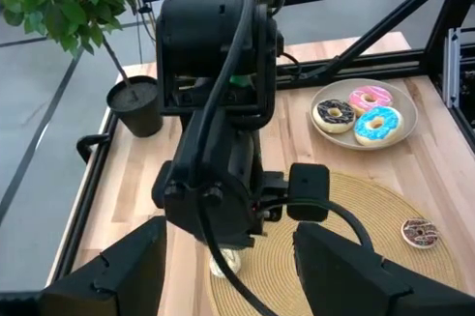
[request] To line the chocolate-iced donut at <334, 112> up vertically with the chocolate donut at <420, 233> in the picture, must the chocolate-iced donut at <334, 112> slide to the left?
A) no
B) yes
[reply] A) no
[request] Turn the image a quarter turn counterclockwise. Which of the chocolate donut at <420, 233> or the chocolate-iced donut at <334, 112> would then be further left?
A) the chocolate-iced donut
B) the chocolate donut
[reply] A) the chocolate-iced donut
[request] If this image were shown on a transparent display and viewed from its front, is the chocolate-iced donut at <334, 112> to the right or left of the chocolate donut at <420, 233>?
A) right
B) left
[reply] B) left
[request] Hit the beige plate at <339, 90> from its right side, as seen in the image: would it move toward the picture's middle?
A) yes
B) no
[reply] A) yes
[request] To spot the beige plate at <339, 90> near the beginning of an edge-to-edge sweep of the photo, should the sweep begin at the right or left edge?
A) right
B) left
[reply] A) right
